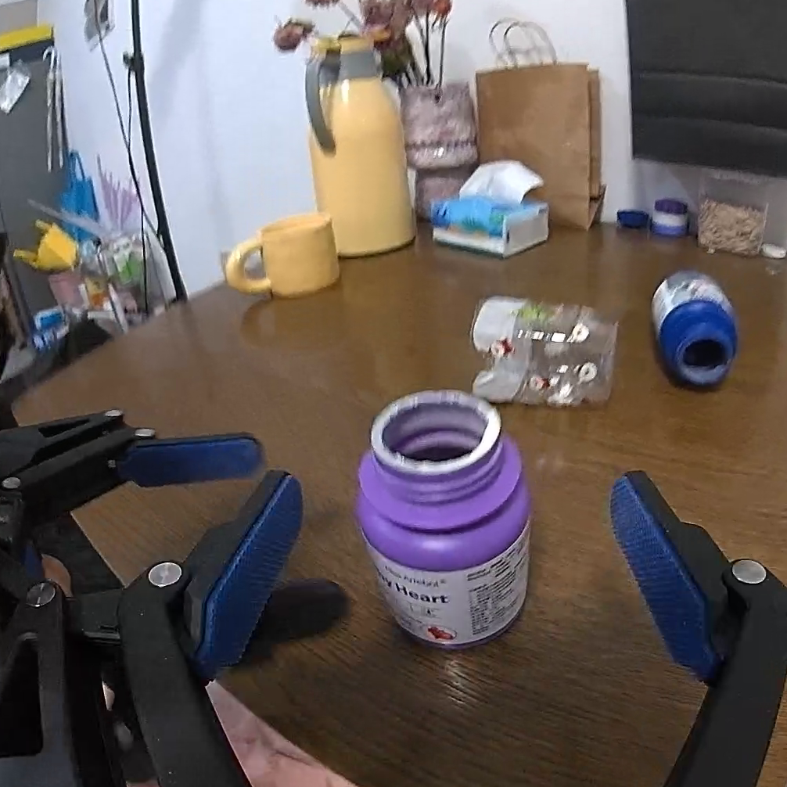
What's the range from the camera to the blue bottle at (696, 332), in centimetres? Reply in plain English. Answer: The blue bottle at (696, 332) has a depth from the camera of 30.0 cm.
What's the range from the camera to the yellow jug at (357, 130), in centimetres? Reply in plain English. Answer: The yellow jug at (357, 130) has a depth from the camera of 57.6 cm.
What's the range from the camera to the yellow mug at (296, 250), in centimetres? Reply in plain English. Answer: The yellow mug at (296, 250) has a depth from the camera of 51.9 cm.
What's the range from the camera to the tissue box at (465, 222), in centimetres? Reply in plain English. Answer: The tissue box at (465, 222) has a depth from the camera of 61.9 cm.
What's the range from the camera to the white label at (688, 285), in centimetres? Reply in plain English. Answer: The white label at (688, 285) has a depth from the camera of 33.6 cm.
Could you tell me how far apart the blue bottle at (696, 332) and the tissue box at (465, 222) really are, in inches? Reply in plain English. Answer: Straight-line distance, the blue bottle at (696, 332) to the tissue box at (465, 222): 15.1 in.
